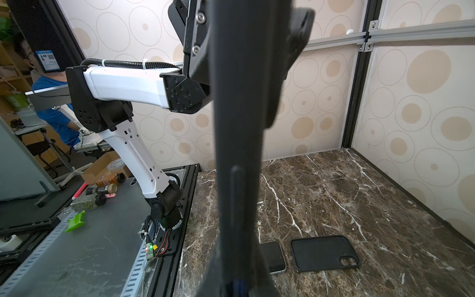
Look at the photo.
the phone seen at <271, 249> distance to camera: 77 millimetres
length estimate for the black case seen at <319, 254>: 150 millimetres
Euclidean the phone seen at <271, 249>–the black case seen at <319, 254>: 436 millimetres
